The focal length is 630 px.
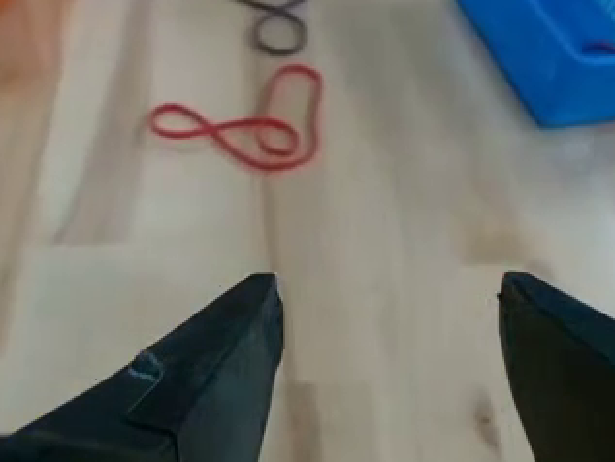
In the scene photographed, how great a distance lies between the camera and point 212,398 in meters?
0.07

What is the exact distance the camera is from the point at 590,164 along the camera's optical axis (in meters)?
0.31

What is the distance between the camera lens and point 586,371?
77 mm

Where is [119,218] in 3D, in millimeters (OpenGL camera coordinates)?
(-78, 6, -270)

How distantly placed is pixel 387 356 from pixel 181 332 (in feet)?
0.56

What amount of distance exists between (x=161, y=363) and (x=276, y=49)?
28.8cm

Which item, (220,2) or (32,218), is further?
(220,2)

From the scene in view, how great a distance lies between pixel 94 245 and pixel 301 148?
10.3cm

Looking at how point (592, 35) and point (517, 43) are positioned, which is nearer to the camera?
point (517, 43)

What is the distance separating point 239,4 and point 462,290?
0.21m

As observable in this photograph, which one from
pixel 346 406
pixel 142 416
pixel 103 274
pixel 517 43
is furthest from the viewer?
pixel 517 43

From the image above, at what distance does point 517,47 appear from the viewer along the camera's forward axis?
0.32 metres

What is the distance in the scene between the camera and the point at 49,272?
0.25 metres

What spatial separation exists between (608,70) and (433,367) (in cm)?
15.8

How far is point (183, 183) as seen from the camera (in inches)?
11.16

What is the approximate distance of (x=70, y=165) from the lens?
284mm

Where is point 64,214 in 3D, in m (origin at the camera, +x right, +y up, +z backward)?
(-0.101, 0.007, -0.269)

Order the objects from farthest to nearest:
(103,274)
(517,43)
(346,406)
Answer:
(517,43) > (103,274) > (346,406)

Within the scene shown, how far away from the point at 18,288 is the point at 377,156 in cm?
16.4

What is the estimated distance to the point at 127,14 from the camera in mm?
349

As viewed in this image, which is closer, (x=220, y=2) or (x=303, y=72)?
(x=303, y=72)

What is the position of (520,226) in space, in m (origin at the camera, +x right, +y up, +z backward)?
(0.098, 0.002, -0.284)

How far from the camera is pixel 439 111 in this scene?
1.065ft
